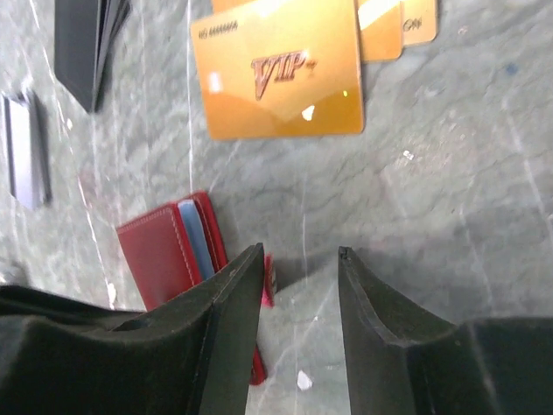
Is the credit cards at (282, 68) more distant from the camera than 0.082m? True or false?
True.
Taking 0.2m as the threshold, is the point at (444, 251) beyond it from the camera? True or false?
False.
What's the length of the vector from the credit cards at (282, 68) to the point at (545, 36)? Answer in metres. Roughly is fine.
Approx. 0.09m.
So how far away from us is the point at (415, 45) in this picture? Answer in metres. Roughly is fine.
Approx. 0.12m.
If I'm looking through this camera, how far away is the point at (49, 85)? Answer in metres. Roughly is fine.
Approx. 0.30m.
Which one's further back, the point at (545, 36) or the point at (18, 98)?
The point at (18, 98).
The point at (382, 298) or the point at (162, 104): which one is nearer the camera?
The point at (382, 298).
